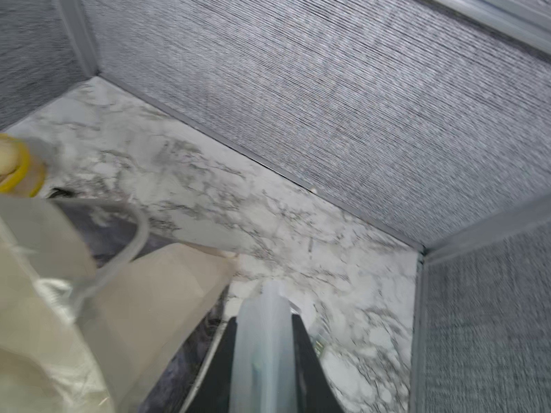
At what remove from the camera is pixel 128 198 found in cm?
55.3

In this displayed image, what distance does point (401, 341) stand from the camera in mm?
575

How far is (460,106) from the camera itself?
0.413m

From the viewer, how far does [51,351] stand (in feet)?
1.156

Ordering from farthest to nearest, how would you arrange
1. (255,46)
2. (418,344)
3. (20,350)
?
(418,344), (255,46), (20,350)

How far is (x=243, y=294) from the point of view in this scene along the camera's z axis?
1.718ft

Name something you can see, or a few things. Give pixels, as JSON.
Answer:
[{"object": "clear plastic case", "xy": [261, 353]}]

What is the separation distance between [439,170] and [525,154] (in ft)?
0.396

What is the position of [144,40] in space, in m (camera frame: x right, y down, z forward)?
(-0.350, -0.412, 0.589)

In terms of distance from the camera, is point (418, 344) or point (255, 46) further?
point (418, 344)

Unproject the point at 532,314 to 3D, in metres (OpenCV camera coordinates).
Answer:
(0.493, 0.194, 0.474)

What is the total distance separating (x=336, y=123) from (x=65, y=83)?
78.4 cm

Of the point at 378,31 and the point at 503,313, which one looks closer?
the point at 378,31

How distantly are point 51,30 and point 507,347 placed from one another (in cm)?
124.6

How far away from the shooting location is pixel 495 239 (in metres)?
0.547

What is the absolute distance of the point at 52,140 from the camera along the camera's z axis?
566 millimetres

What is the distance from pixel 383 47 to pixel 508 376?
2.007 ft

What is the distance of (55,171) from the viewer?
1.745 ft
